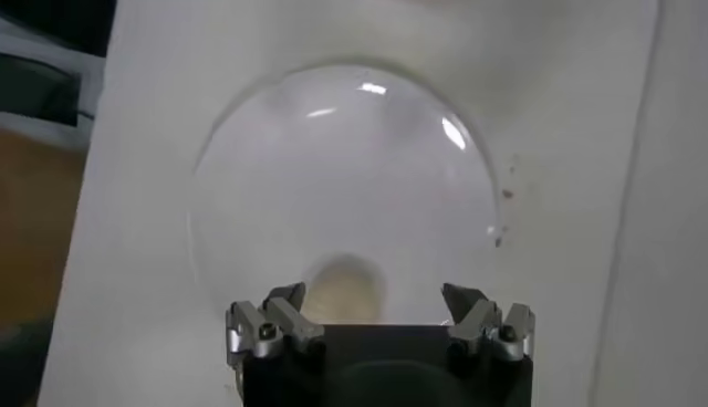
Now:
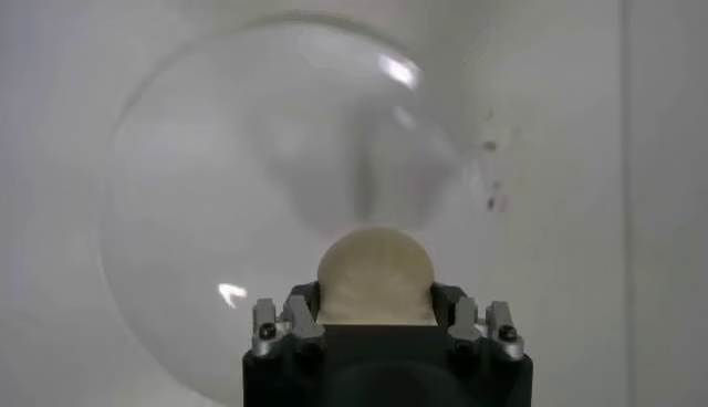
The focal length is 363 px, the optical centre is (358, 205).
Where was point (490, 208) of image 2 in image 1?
[497, 245]
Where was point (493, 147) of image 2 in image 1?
[511, 195]
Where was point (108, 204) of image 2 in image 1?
[199, 182]
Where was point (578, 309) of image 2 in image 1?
[555, 343]
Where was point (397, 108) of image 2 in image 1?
[438, 150]
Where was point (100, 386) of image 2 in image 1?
[163, 323]
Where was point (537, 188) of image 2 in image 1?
[539, 236]
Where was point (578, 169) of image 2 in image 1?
[577, 227]
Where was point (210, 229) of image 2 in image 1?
[272, 217]
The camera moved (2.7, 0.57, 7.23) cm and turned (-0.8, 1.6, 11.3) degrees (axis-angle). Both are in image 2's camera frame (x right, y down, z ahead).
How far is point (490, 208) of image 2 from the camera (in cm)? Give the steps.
In image 1: (497, 245)
Lens distortion: small
Without the rotation = (497, 245) rotated by (0.8, -1.6, -11.3) degrees = (490, 213)
Disparity in y = 213 - 208 = 5 px, too small to triangulate
Depth: about 34.2 cm
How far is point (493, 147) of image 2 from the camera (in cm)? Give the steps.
In image 1: (511, 195)
Lens distortion: small
Without the rotation = (511, 195) rotated by (0.8, -1.6, -11.3) degrees = (494, 162)
Disparity in y = 162 - 147 = 15 px
Pixels from centre = 162 - 205 = -43 px
Depth = (focal length * move down - pixels from centre * move ahead) / disparity = (363 * 0.57 - (-43) * 7.23) / 15 = (206.91 - (-310.89)) / 15 = 517.8 / 15 = 34.5 cm
